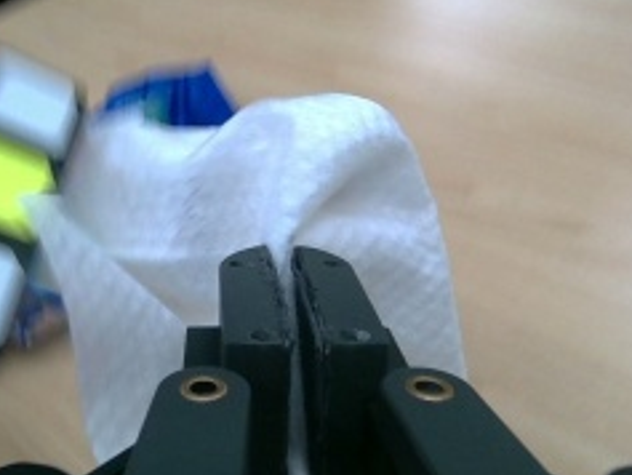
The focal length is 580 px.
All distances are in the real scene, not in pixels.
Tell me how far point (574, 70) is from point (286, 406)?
13.20 inches

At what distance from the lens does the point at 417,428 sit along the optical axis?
6.3 cm

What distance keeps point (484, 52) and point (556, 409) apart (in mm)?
240

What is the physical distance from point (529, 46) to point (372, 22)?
101mm

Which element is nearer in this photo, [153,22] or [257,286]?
[257,286]

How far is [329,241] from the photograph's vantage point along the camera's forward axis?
0.417ft

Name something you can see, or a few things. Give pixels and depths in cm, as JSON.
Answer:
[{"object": "folded white paper towel", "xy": [257, 209], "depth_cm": 12.5}]

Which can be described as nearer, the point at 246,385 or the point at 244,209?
the point at 246,385

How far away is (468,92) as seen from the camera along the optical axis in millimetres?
343

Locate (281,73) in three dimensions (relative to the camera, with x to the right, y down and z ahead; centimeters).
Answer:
(-2.3, -10.2, 36.7)

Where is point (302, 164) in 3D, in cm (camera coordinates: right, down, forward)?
(-0.3, -1.5, 12.0)

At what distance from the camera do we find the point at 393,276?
0.14 metres

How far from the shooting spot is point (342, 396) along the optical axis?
2.94 inches

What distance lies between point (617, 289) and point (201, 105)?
0.20m

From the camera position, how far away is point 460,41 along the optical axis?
38.4 cm

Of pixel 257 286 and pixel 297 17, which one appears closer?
pixel 257 286

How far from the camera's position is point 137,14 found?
441mm

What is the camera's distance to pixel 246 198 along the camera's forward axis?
0.420 ft
